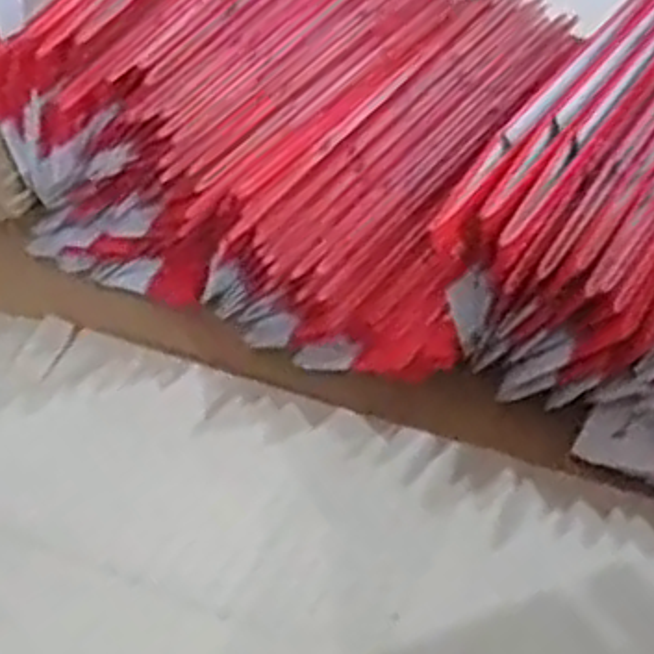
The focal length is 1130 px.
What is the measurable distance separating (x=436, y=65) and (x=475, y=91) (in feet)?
0.12

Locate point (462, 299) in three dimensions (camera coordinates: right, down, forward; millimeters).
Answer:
(87, -17, 729)

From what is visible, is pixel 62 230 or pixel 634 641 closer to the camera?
pixel 634 641

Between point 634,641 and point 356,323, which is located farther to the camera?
point 356,323

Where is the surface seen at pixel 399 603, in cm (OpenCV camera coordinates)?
(4.1, 15.6, 63.0)

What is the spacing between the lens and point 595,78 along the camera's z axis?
0.79 meters

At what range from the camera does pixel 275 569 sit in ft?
2.16

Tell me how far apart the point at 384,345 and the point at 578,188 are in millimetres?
161

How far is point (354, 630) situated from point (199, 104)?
0.38 metres

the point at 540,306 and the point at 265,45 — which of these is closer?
the point at 540,306

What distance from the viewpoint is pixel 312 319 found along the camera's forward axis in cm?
76.6

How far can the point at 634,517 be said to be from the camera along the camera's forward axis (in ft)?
2.19

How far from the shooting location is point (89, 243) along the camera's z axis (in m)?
0.86

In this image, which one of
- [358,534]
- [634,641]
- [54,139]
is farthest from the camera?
[54,139]

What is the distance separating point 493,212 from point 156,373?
263mm

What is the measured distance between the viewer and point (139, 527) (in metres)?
0.69

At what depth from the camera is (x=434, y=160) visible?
830 millimetres

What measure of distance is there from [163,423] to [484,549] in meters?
0.24

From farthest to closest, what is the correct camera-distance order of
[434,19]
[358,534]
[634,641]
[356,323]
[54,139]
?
[434,19], [54,139], [356,323], [358,534], [634,641]

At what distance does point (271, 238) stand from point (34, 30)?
0.22m

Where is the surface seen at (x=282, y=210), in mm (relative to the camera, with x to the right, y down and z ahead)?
(-30, -79, 779)

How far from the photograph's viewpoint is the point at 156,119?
777mm

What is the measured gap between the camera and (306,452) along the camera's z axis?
0.72 m
